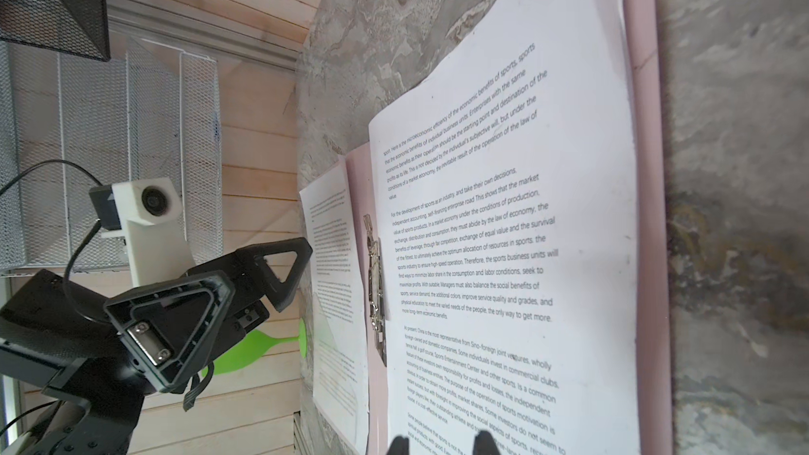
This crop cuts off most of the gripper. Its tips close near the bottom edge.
How far off is the metal clip from the hand's fingertips?
=> approx 8.0 in
Along the approach direction, how far must the gripper still advance to reach the sheet seen at (340, 366)?
=> Around 10.2 in to go.
I need to line up with the sheet seen at (340, 366). How far sideways?
=> 4.5 in to the left, approximately.
